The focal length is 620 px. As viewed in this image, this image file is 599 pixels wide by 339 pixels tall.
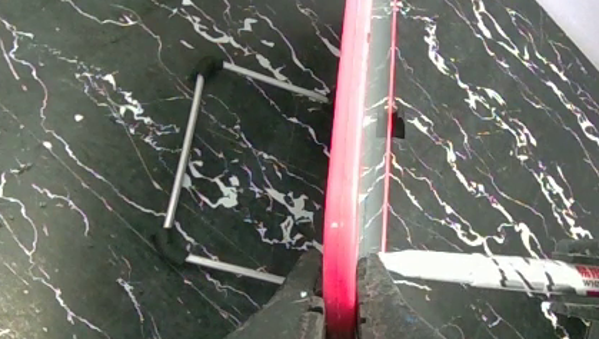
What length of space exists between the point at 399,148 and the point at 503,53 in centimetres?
23.1

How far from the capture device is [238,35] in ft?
1.56

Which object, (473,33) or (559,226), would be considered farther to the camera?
(473,33)

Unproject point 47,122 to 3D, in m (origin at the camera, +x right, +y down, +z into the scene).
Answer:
(-0.145, -0.027, 0.372)

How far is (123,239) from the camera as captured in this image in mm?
363

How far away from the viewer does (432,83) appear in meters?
0.57

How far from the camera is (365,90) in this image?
0.13 metres

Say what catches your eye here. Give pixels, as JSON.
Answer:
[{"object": "thin wire stand", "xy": [185, 148]}]

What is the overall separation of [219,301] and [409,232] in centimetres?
17.1

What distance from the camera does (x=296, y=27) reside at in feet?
1.68

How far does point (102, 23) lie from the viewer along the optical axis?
42.0 centimetres

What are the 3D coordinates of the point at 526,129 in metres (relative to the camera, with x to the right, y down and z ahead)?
(0.235, -0.041, 0.621)

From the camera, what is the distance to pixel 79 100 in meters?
0.39

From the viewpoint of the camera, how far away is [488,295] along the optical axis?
489mm

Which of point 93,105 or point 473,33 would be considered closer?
point 93,105

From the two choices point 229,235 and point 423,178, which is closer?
point 229,235

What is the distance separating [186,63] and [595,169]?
18.38 inches

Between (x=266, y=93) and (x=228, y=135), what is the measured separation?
0.05 meters
